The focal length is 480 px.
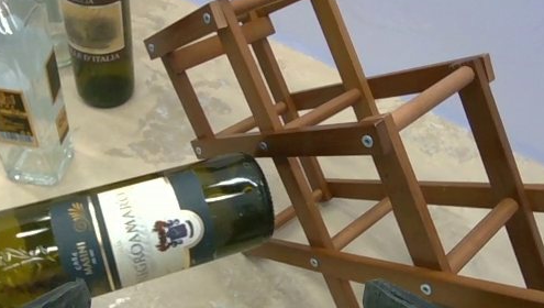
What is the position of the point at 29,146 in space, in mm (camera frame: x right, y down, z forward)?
(-240, -7, 452)

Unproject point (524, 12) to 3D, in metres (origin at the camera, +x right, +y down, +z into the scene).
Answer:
(0.290, -0.163, 0.579)

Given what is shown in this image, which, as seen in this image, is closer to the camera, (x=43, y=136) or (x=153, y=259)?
(x=153, y=259)

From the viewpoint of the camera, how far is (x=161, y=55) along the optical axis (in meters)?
0.433

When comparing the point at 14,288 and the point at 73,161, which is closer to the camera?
the point at 14,288

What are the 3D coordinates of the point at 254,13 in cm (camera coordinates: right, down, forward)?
(-1.6, -11.9, 40.9)

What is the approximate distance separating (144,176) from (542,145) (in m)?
0.547

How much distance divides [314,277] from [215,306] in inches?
4.07

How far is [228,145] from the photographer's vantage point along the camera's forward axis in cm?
40.9

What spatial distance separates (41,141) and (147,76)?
228 mm

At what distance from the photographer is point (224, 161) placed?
34.8 centimetres

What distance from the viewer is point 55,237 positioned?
11.35 inches

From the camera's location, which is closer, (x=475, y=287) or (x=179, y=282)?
(x=475, y=287)

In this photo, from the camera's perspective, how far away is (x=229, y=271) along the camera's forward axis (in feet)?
1.524

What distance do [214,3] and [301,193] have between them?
15.6 cm

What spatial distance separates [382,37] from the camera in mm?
684

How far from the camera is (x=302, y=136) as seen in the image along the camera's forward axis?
0.335 metres

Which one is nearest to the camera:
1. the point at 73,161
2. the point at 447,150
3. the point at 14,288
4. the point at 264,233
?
the point at 14,288

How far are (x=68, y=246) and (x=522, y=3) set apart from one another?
554mm

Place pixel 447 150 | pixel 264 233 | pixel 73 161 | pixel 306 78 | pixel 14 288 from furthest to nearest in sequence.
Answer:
1. pixel 306 78
2. pixel 447 150
3. pixel 73 161
4. pixel 264 233
5. pixel 14 288

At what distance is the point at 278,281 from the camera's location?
0.467 m

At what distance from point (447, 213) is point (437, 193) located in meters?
0.155

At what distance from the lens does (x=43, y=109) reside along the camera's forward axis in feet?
1.419
